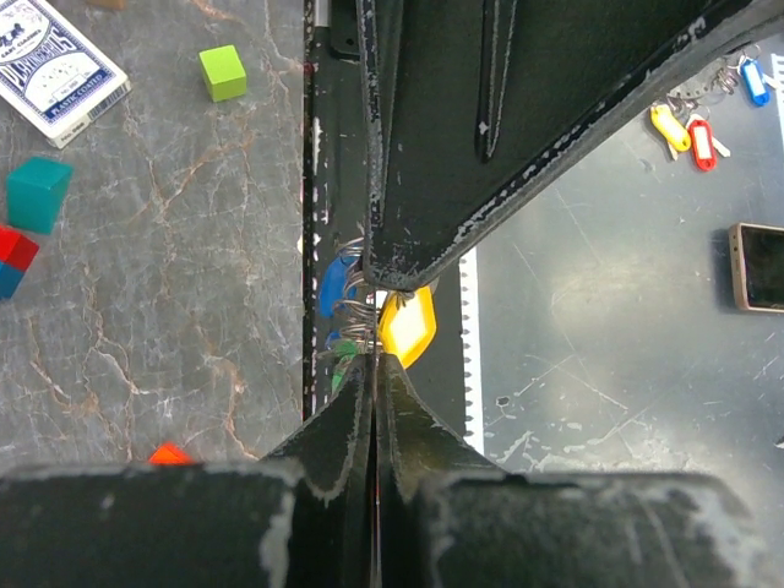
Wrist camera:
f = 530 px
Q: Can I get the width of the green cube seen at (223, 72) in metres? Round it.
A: 0.03 metres
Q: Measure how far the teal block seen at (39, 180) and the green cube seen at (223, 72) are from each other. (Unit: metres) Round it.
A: 0.14 metres
